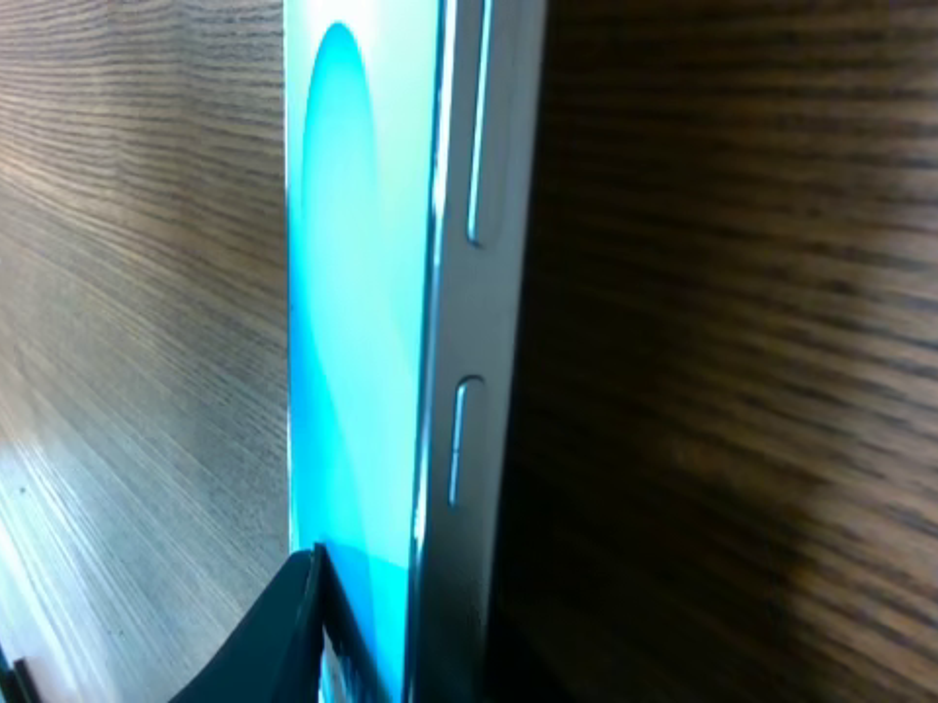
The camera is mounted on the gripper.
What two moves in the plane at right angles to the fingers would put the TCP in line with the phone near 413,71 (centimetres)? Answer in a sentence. The in-plane displacement between the gripper axis and the phone near 413,71 amounts to 0.3 cm to the right and 7.0 cm up.
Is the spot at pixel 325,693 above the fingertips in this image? No.
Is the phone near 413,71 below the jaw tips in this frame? No.
